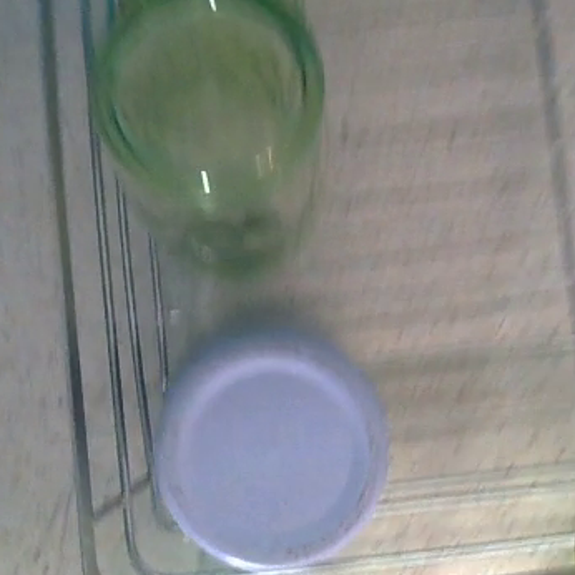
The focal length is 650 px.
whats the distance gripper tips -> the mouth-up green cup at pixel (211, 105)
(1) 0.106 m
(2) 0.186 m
1
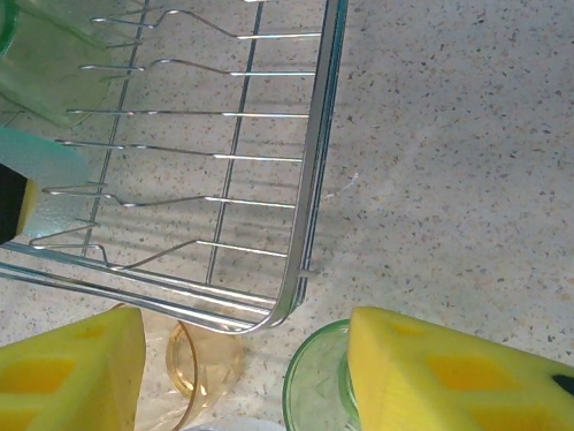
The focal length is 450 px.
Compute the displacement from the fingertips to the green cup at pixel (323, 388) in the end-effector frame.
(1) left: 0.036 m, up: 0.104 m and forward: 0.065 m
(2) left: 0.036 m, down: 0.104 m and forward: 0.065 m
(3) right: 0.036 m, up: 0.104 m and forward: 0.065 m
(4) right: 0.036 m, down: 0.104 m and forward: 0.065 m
4
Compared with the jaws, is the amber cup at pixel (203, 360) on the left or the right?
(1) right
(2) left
2
